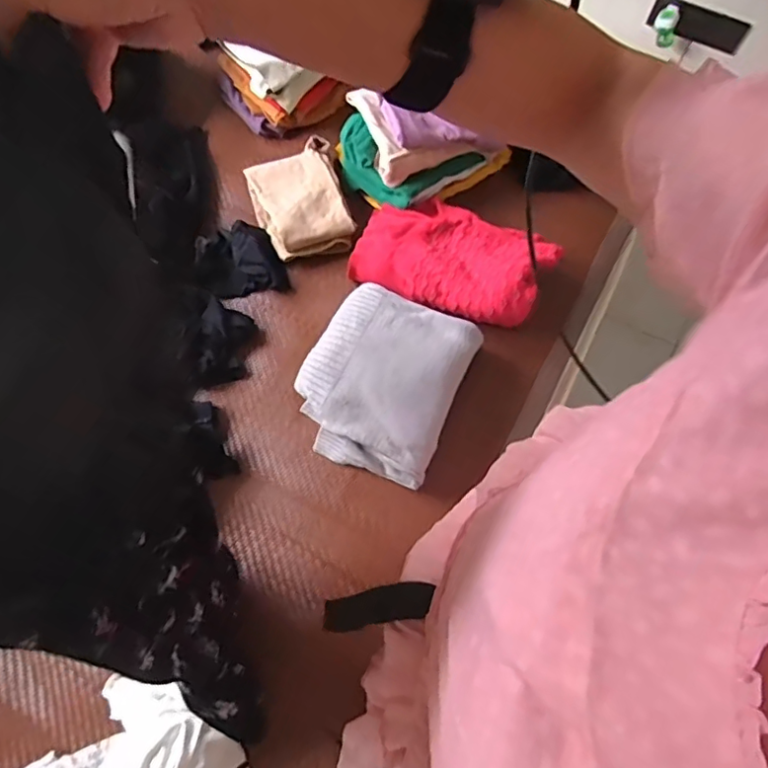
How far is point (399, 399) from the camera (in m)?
0.828
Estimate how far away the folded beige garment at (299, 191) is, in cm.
100.9
